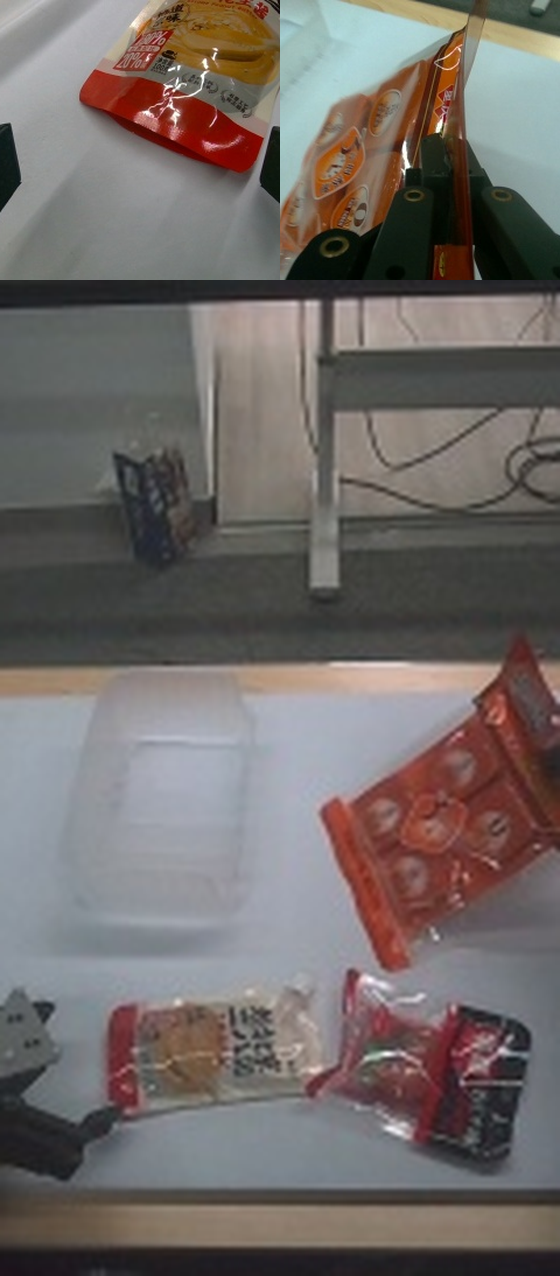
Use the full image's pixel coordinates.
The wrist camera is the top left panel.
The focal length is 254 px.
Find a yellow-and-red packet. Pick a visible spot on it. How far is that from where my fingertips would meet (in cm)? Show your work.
Where the fingertips would meet: at (145, 144), depth ≈ 11.2 cm
Yellow-and-red packet: at (202, 76), depth ≈ 11.4 cm
Forward = object depth - fingertip depth = 11.4 - 11.2 = 0.2 cm
Right of the fingertips ≈ 2.6 cm
Down from the fingertips ≈ -3.1 cm
Total distance = sqrt(forward^2 + right^2 + down^2) = sqrt(0.2^2 + 2.6^2 + (-3.1)^2) = 4.1 cm
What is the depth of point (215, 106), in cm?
11.0
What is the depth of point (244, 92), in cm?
11.4
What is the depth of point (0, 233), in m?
0.111
